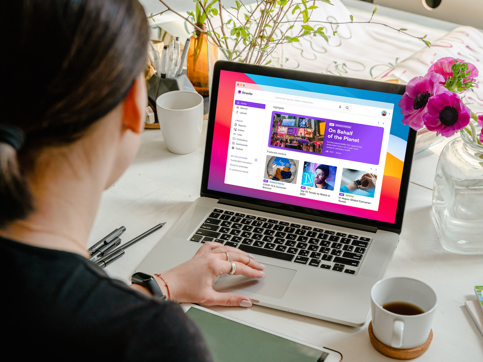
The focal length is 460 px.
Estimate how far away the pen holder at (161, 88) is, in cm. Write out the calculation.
Opposite edges: (155, 74), (155, 128)
True size across the view ≈ 14.5 cm
Size in the image = 128 - 74 = 54 px
Depth = focal length · true size / size in the image = 460 · 14.5 / 54 = 123.5 cm
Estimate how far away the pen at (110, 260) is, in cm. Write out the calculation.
Opposite edges: (98, 266), (124, 250)
True size across the view ≈ 5.5 cm
Size in the image = √((124 - 98)² + (266 - 250)²) = 31 px
Depth = focal length · true size / size in the image = 460 · 5.5 / 31 = 81.6 cm
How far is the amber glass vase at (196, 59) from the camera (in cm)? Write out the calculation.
Opposite edges: (199, 31), (200, 94)
True size across the view ≈ 18.4 cm
Size in the image = √((200 - 199)² + (94 - 31)²) = 63 px
Depth = focal length · true size / size in the image = 460 · 18.4 / 63 = 134.3 cm
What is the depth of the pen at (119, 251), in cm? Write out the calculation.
Opposite edges: (99, 267), (165, 222)
True size across the view ≈ 15.3 cm
Size in the image = √((165 - 99)² + (267 - 222)²) = 80 px
Depth = focal length · true size / size in the image = 460 · 15.3 / 80 = 88.0 cm
